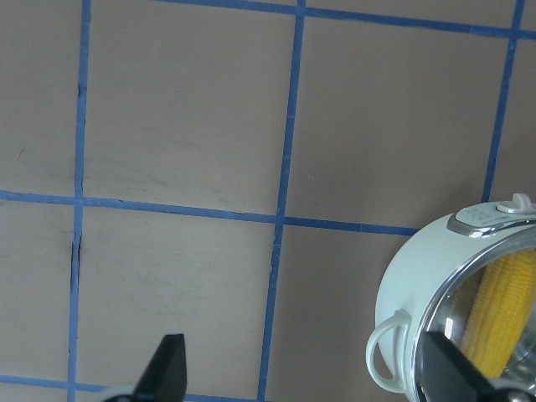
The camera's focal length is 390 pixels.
1. Forward distance along the gripper's pointing direction, fingertips to the pot at 410,277, in centimeters? Use a full sentence.
In the pointing direction, the distance still to close between the jaws and the pot at 410,277 is 22.4 cm.
2. side-to-side offset of the pot at 410,277 from fingertips
Give it in centimeters. Use a full sentence.
For the fingers to line up with the pot at 410,277, the hand should shift 12.8 cm to the right.
